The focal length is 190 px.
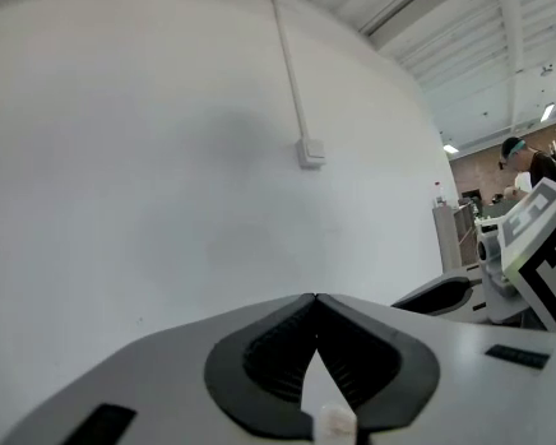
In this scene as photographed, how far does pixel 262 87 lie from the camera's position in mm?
557

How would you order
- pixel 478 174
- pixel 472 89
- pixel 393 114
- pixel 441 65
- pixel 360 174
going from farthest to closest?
1. pixel 478 174
2. pixel 472 89
3. pixel 441 65
4. pixel 393 114
5. pixel 360 174

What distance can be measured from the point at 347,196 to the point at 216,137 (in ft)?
1.568

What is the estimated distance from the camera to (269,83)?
57.2cm

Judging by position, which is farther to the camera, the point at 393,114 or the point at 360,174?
the point at 393,114

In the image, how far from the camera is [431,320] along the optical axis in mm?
57

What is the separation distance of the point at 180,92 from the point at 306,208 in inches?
19.33

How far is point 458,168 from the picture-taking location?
4.336 m

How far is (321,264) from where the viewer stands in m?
0.580

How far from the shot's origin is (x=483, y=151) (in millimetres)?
3556

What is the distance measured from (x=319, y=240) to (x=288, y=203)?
0.495 ft

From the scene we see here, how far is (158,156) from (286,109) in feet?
1.384

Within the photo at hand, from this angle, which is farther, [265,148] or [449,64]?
[449,64]

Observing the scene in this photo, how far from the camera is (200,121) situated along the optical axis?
46.5cm

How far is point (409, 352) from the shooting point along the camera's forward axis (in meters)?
0.045

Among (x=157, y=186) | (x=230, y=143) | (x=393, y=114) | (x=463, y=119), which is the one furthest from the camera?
(x=463, y=119)

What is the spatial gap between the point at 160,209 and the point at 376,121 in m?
1.047

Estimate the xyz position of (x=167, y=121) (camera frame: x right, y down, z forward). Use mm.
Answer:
(-287, -242, 429)

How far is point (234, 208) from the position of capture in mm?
485

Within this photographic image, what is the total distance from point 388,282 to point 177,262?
2.484 feet

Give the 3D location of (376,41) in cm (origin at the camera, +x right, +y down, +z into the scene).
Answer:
(79.2, -158.7, 110.0)

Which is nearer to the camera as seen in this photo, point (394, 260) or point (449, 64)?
point (394, 260)

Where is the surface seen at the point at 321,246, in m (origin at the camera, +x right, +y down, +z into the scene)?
(0.135, 0.077, 0.588)
